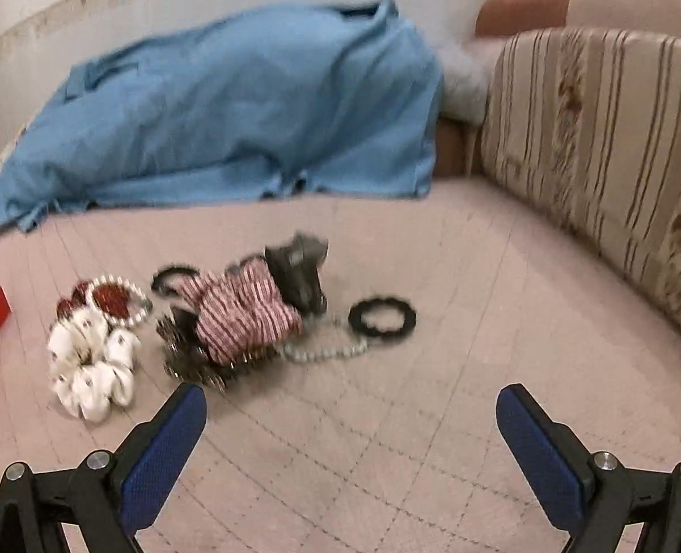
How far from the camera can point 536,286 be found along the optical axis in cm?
34.9

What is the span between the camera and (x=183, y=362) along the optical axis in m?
0.23

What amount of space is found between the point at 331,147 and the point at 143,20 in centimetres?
70.7

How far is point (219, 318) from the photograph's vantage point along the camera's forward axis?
0.674 ft

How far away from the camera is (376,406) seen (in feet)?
0.73

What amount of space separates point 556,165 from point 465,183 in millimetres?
225

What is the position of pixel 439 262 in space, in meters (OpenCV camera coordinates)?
(0.113, -0.017, 0.389)

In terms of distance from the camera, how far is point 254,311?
22.2cm

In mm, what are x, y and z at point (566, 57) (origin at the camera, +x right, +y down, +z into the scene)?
(337, -336, 364)

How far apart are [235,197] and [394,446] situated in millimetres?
473

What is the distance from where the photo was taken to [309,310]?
27.3 centimetres

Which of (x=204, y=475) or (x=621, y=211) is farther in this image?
(x=621, y=211)

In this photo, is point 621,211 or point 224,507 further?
point 621,211

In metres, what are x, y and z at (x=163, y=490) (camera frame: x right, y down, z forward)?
(-0.047, 0.055, 0.069)

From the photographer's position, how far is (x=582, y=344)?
0.27m

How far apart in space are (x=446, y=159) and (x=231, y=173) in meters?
0.44

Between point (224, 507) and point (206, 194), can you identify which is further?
point (206, 194)

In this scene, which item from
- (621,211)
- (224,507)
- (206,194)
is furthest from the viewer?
(206,194)

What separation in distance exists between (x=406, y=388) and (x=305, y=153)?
1.579ft

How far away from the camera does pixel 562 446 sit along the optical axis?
6.5cm

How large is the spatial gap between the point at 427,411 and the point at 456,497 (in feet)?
0.22

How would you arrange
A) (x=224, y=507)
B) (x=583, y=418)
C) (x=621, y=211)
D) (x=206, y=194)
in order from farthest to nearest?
(x=206, y=194)
(x=621, y=211)
(x=583, y=418)
(x=224, y=507)

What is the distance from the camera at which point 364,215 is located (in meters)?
0.49
